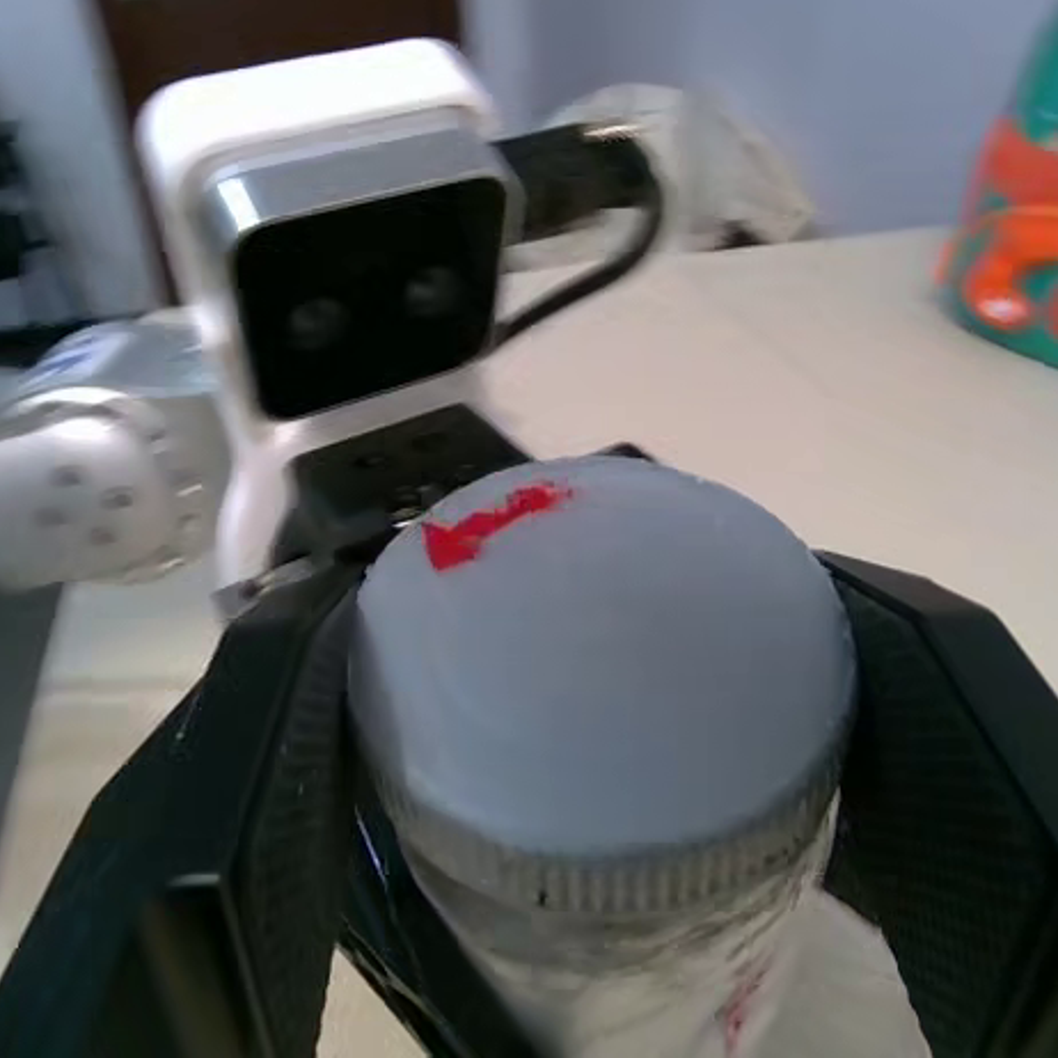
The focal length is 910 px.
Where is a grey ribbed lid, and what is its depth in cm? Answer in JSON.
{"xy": [605, 685], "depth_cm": 7.9}
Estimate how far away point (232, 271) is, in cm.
12.1
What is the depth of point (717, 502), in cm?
9.4
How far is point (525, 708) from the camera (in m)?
0.077
